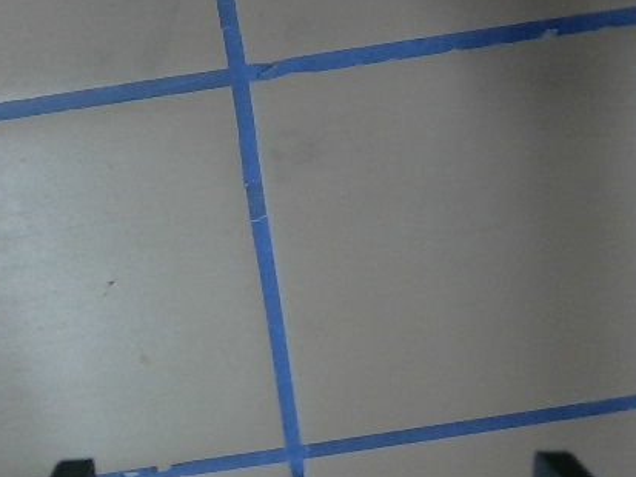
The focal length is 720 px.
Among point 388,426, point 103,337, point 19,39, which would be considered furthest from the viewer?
point 388,426

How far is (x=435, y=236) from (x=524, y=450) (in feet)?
0.514

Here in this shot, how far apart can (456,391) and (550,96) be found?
0.617ft

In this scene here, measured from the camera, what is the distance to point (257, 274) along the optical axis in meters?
0.428

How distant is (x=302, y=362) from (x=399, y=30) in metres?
0.206

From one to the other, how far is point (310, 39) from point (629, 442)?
0.328 m

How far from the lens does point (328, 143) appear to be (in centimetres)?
41.3

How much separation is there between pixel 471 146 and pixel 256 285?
15.0 cm

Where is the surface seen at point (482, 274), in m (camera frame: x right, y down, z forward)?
(0.099, 0.022, 0.443)

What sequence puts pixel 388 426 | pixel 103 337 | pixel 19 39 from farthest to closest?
pixel 388 426 → pixel 103 337 → pixel 19 39

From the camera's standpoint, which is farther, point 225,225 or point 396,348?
point 396,348

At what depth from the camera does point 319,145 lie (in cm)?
41.2

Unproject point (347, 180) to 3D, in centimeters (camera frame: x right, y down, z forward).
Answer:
(1.7, -3.4, 41.9)

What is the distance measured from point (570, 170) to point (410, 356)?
0.146m

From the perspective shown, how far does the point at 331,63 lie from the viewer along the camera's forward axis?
0.401m

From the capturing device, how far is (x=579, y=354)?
0.464m

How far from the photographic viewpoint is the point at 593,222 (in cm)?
44.2

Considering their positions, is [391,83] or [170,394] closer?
[391,83]

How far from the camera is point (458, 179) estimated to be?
0.426m

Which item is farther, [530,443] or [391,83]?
[530,443]

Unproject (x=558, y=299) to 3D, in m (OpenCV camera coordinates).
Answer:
(0.146, 0.037, 0.453)

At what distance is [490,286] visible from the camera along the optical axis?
0.446m

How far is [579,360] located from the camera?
1.524 feet
